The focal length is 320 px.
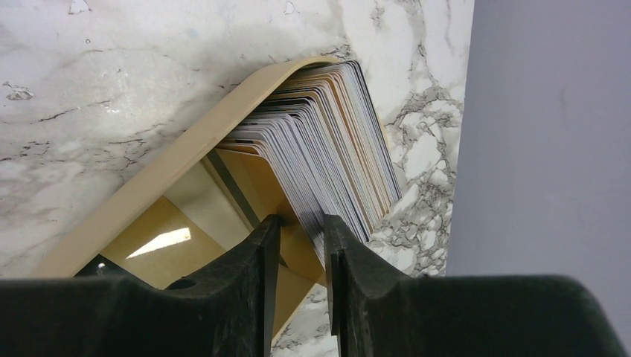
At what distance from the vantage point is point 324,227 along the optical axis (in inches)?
5.72

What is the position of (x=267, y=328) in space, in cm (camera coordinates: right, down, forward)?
(-1.6, 4.7, 10.2)

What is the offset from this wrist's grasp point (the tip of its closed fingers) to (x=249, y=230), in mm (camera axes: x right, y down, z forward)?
(-33, 11, 37)

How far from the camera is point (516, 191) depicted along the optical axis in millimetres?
343

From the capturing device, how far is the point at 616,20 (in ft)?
0.862

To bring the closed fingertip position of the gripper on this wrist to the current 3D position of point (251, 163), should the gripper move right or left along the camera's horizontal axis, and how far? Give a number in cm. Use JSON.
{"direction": "left", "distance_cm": 2.0}

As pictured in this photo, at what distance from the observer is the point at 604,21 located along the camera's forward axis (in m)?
0.268

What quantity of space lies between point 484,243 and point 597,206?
117mm

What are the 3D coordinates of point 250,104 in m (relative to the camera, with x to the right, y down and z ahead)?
(-0.027, -0.030, 0.126)

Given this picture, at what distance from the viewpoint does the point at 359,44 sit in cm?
22.5

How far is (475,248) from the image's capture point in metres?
0.388

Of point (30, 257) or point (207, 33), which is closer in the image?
point (30, 257)

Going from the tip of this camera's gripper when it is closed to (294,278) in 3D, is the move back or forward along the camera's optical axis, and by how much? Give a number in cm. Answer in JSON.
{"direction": "forward", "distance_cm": 2.6}

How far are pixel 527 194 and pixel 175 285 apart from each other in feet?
1.200

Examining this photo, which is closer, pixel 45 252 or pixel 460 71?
pixel 45 252

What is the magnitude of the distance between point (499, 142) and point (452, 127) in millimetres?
62

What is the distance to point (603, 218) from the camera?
0.955 feet

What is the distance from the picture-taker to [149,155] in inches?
5.97

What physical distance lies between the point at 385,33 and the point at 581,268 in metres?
0.293

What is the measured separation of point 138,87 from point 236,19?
0.061 m

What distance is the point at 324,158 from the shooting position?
141mm

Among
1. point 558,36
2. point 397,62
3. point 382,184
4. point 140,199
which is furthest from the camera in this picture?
point 558,36

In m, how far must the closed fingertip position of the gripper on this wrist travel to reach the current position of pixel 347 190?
0.026

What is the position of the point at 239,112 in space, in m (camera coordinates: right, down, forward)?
(-0.031, -0.027, 0.126)

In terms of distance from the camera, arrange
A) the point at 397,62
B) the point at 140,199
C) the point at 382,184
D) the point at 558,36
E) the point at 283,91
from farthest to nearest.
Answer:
the point at 558,36, the point at 397,62, the point at 382,184, the point at 283,91, the point at 140,199

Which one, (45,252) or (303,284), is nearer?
(45,252)

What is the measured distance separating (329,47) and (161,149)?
0.122 metres
